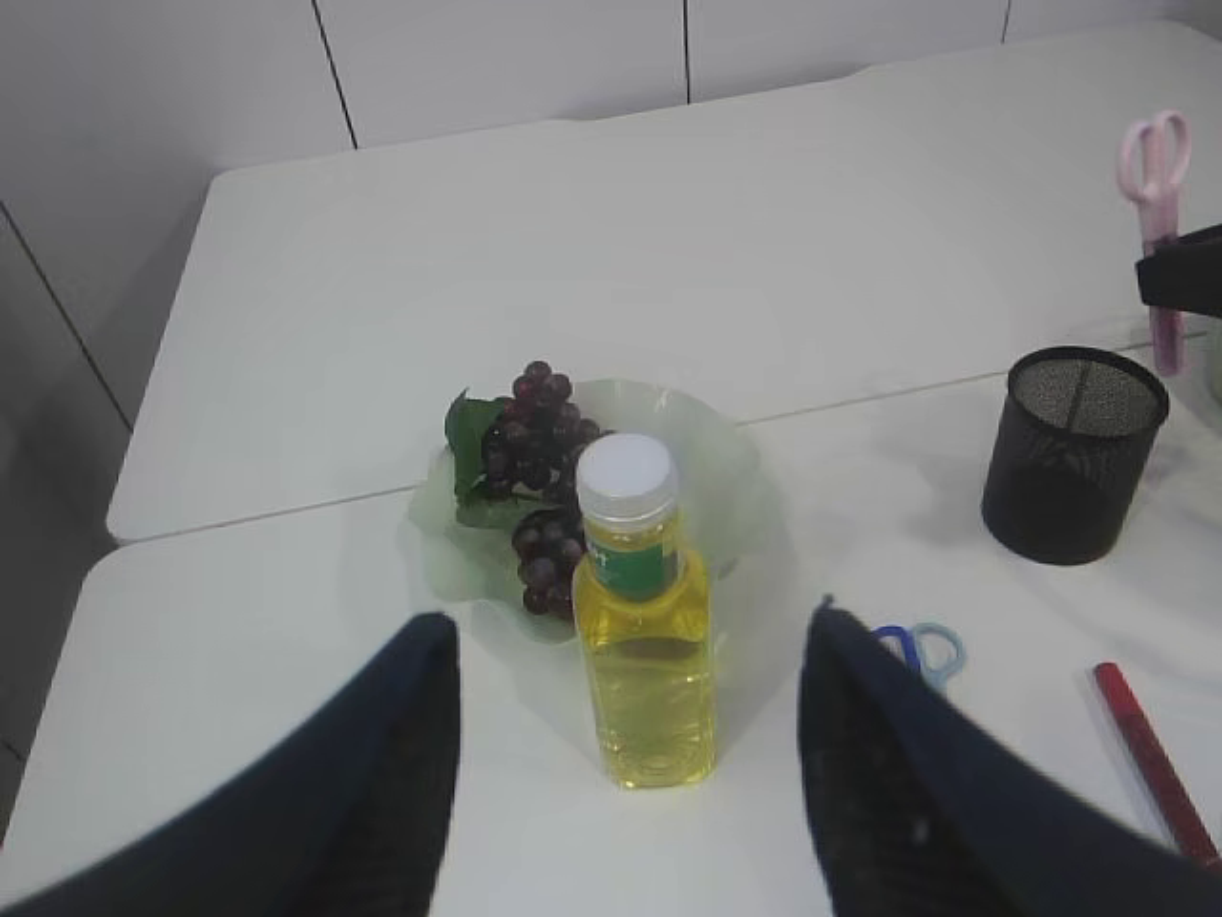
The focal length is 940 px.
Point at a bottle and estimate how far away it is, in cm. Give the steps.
Position in the image: (638, 583)
Edge pixels: (576, 613), (709, 607)
Apparent size = √((709 - 576)² + (613 - 607)²) = 133 px
Actual size ≈ 5.8 cm
Distance from the camera = focal length × actual size / apparent size = 940 × 5.8 / 133 = 41.0 cm
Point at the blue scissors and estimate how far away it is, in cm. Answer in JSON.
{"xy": [909, 639], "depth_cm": 53.1}
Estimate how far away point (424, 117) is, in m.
1.085
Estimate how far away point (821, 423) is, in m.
0.675
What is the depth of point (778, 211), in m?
0.903
